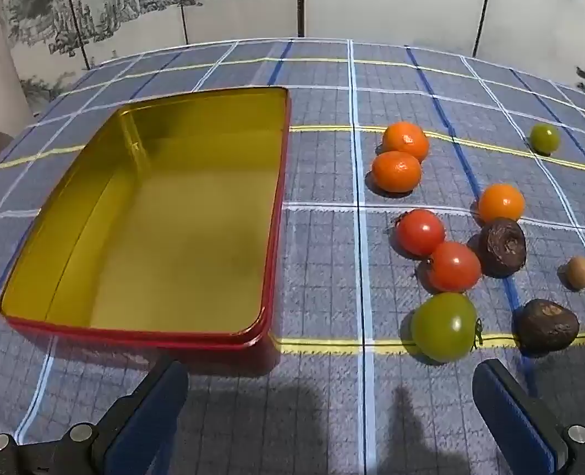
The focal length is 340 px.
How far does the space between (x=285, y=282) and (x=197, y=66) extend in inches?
17.22

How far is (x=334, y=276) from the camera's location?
210mm

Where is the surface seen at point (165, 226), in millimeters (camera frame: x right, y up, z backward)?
(-97, 9, -247)

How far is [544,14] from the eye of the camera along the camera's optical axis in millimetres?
575

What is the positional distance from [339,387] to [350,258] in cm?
8.5

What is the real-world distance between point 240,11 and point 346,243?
0.977 meters

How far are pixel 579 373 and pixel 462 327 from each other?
0.108 meters

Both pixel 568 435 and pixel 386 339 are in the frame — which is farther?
pixel 386 339

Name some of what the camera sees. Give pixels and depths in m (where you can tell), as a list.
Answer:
- big green tomato [444, 326]: 0.150 m
- small brown nut [578, 272]: 0.177 m
- tin [267, 219]
- plaid cloth [328, 439]: 0.145 m

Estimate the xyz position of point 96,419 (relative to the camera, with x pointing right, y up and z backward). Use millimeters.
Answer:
(-117, -101, -151)

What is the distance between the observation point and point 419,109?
0.353 m

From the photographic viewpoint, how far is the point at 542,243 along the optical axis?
0.217 meters

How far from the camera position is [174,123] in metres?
0.313

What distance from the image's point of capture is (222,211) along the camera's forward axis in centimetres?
25.3

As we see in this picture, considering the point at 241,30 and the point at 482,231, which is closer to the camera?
the point at 482,231

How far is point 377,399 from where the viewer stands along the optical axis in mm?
157

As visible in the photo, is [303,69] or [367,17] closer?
[303,69]

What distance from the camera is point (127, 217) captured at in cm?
25.7
